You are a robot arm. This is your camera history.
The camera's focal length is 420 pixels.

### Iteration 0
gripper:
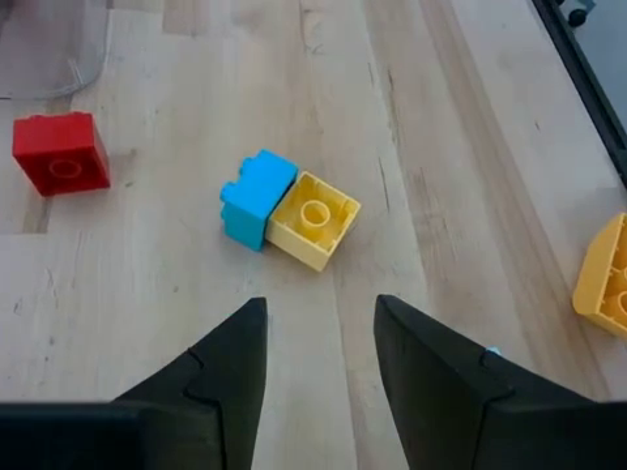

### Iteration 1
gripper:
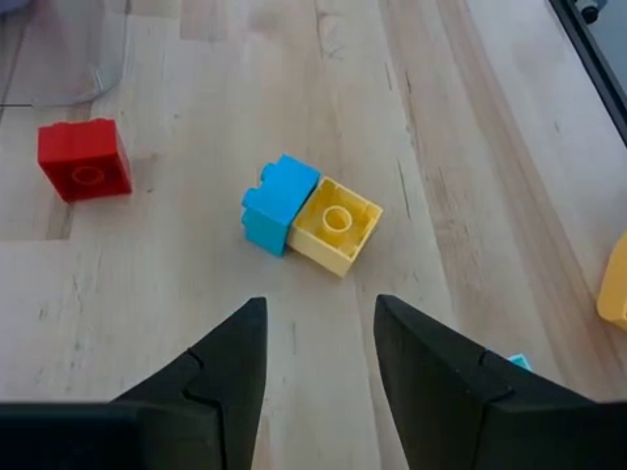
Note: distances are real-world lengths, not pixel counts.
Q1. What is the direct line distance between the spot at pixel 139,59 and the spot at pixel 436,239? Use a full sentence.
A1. The vector from the spot at pixel 139,59 to the spot at pixel 436,239 has a length of 19.6 cm.

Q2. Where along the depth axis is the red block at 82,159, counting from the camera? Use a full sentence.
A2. Measured from the camera, the red block at 82,159 is 17.2 cm away.

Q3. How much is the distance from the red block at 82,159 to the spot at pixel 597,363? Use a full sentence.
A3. The distance of the red block at 82,159 from the spot at pixel 597,363 is about 25.0 cm.

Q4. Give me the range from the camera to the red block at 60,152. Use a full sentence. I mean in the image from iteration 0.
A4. The red block at 60,152 has a depth from the camera of 17.0 cm.

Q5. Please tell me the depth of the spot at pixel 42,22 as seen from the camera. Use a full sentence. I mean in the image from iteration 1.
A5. The estimated depth of the spot at pixel 42,22 from the camera is 24.0 cm.

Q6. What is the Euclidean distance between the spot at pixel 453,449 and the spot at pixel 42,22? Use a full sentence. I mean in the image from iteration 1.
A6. A straight line from the spot at pixel 453,449 to the spot at pixel 42,22 would be 29.8 cm long.

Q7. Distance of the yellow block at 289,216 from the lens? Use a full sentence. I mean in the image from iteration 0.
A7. The depth of the yellow block at 289,216 is 18.6 cm.

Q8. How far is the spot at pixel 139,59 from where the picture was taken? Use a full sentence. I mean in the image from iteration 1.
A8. Along the camera's viewing axis, the spot at pixel 139,59 is 24.0 cm out.

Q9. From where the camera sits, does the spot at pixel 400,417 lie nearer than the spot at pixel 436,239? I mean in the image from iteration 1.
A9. Yes.

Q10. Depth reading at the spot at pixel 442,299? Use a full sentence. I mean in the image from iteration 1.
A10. The depth of the spot at pixel 442,299 is 20.5 cm.

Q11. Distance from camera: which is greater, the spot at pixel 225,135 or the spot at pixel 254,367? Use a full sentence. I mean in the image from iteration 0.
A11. Looking at the spot at pixel 225,135 and the spot at pixel 254,367, the one further back is the spot at pixel 225,135.

